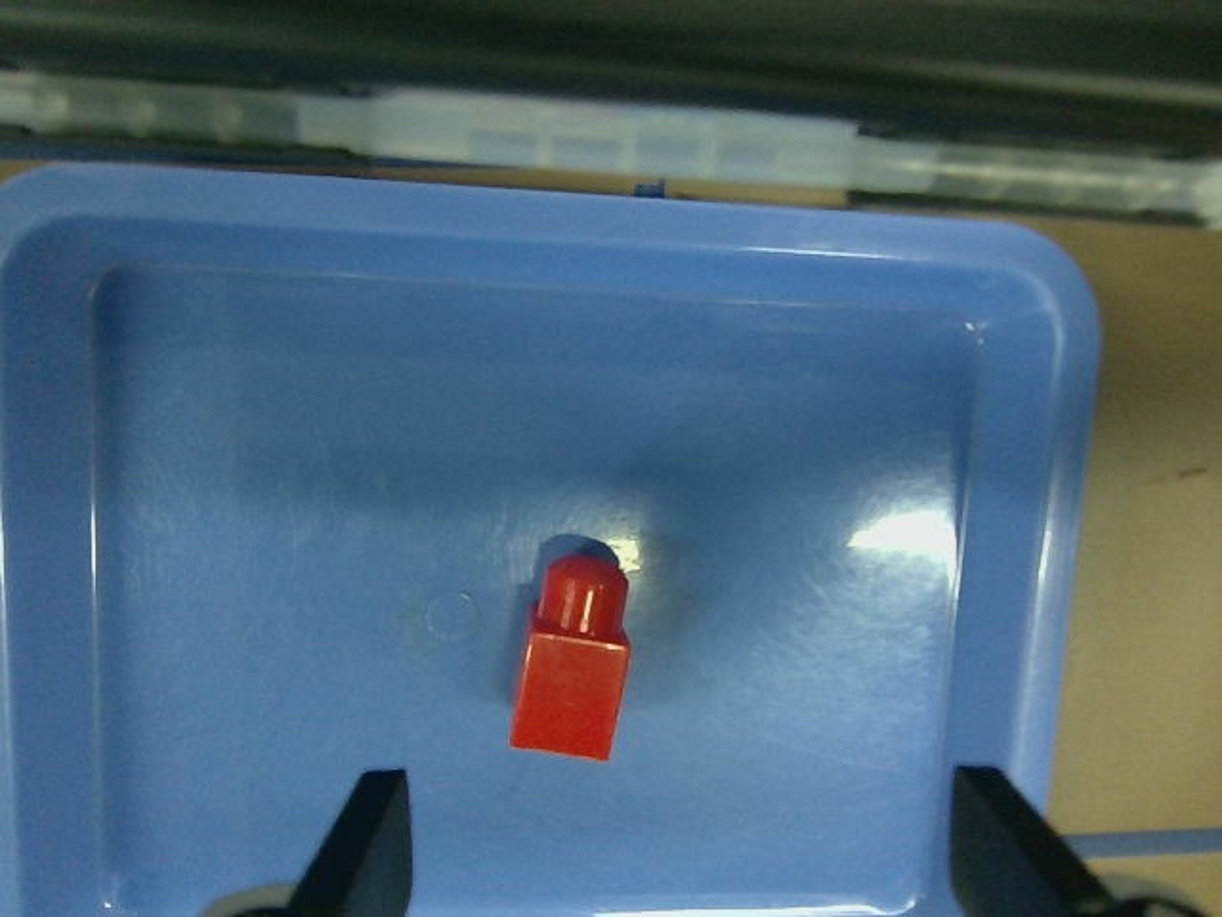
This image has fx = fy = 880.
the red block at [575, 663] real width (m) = 0.031
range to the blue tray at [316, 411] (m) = 0.278
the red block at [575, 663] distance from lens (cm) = 26.4
